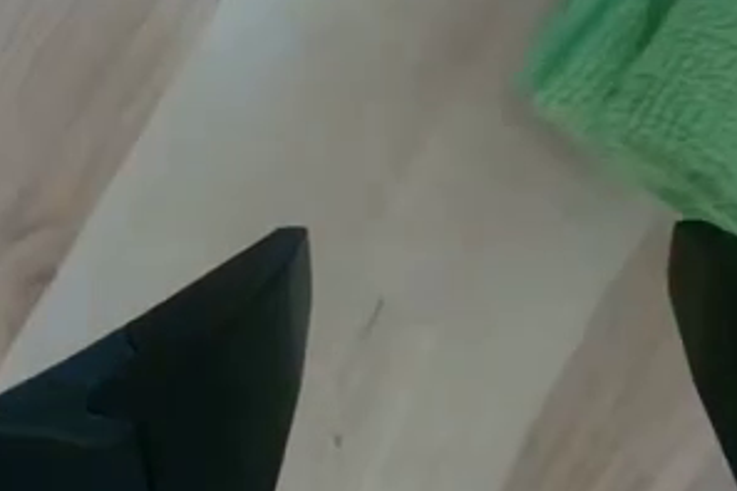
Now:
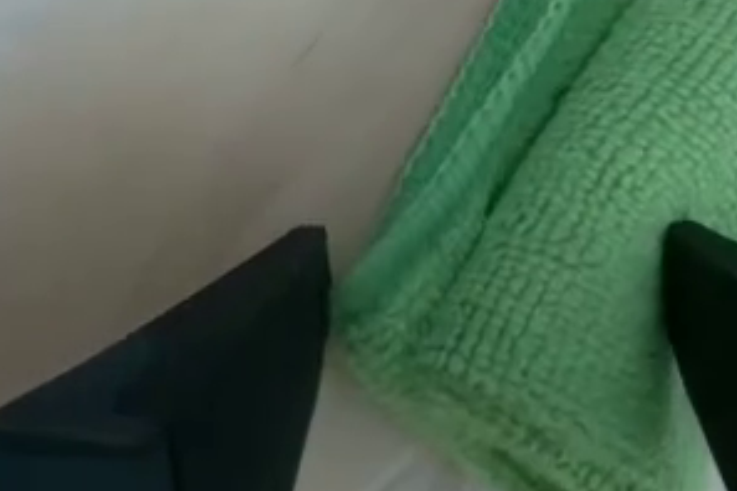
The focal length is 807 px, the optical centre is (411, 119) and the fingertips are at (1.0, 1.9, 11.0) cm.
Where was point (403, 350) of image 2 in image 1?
[587, 110]
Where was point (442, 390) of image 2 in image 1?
[619, 141]
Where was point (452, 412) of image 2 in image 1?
[628, 158]
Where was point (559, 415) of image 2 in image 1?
[713, 164]
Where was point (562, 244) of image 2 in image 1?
[729, 28]
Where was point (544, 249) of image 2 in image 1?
[714, 33]
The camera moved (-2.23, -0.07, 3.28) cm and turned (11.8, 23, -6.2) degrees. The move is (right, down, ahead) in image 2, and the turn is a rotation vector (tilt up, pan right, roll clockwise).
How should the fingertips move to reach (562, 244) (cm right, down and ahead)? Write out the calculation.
In image 1: (729, 28)
Lens distortion: small
Without the rotation = (729, 28) rotated by (-11.8, -23, 6.2) degrees = (388, 213)
Parallax in x = 388 - 562 = -174 px
Pixels from centre = 388 - 411 = -23 px
Depth = (focal length · move right - pixels from centre · move ahead) / parallax = (807 · (-2.23) - (-23) · 3.28) / (-174) = (-1799.61 - (-75.44)) / (-174) = -1724.17 / (-174) = 9.9 cm
Right of the camera = (x - centre x) · depth / focal length = (562 - 411) · 9.9 / 807 = 1.9 cm
Down from the camera = (y - centre y) · depth / focal length = (244 - 119) · 9.9 / 807 = 1.5 cm
From the fingertips = (right, down, depth) - fingertips = (1.9, 1.5, 9.9) - (1.0, 1.9, 11.0) = (0.9, -0.4, -1.1) cm
Between the fingers? yes
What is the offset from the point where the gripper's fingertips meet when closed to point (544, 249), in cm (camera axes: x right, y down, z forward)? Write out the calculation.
In image 1: (714, 33)
Lens distortion: small
Without the rotation = (714, 33) rotated by (-11.8, -23, 6.2) degrees = (375, 216)
Parallax in x = 375 - 544 = -169 px
Pixels from centre = 375 - 411 = -36 px
Depth = (focal length · move right - pixels from centre · move ahead) / parallax = (807 · (-2.23) - (-36) · 3.28) / (-169) = (-1799.61 - (-118.08)) / (-169) = -1681.53 / (-169) = 9.9 cm
Right of the camera = (x - centre x) · depth / focal length = (544 - 411) · 9.9 / 807 = 1.6 cm
Down from the camera = (y - centre y) · depth / focal length = (249 - 119) · 9.9 / 807 = 1.6 cm
From the fingertips = (right, down, depth) - fingertips = (1.6, 1.6, 9.9) - (1.0, 1.9, 11.0) = (0.6, -0.3, -1.1) cm
Between the fingers? yes
